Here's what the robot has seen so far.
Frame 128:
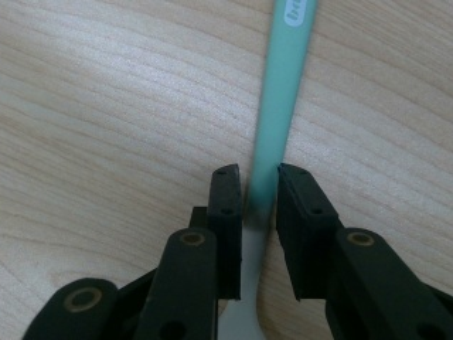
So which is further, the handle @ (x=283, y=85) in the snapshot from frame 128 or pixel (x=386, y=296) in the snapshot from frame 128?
the handle @ (x=283, y=85) in the snapshot from frame 128
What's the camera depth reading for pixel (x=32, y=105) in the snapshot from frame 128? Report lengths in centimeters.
11.6 cm
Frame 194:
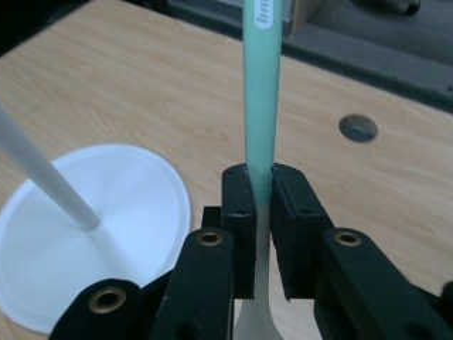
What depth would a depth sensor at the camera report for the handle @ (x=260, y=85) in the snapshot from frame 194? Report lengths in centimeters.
8.9 cm
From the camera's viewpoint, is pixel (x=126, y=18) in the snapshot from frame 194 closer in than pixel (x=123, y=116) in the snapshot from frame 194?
no
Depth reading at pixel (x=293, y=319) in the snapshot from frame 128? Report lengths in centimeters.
11.6 cm
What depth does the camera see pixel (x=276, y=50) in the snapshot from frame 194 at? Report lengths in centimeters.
8.7 cm
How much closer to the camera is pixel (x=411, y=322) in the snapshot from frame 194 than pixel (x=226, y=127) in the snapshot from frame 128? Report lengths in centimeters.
6.8 cm
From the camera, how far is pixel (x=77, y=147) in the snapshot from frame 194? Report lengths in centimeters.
39.4 cm
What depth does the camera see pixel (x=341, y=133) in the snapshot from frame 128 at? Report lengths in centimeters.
11.4 cm
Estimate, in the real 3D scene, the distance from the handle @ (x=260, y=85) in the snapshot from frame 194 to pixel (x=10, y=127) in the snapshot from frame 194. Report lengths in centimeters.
18.0 cm
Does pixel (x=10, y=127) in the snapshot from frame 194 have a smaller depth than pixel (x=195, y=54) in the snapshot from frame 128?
no
